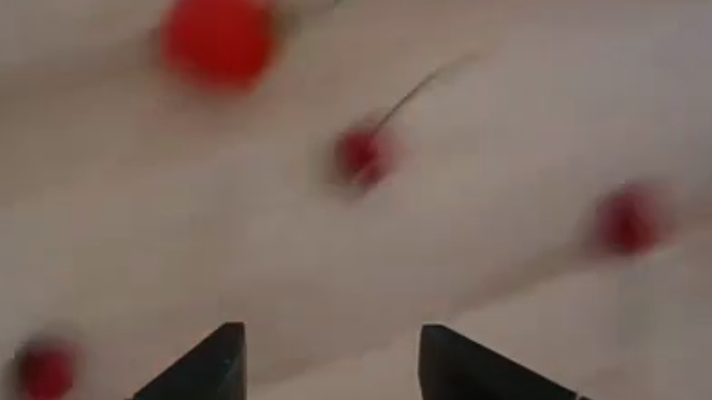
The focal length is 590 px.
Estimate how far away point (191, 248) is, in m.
0.226
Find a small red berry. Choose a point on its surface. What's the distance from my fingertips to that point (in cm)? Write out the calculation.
Where the fingertips would meet: pixel (334, 357), depth ≈ 11.0 cm
Small red berry: pixel (48, 357), depth ≈ 22.0 cm
Ahead = object depth - fingertip depth = 22.0 - 11.0 = 11.0 cm
Right of the fingertips ≈ -9.7 cm
Down from the fingertips ≈ 2.0 cm
Distance = √(ahead² + right² + down²) = √(11.0² + (-9.7)² + 2.0²) = 14.8 cm
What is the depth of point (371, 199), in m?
0.237
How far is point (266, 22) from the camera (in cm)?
21.9
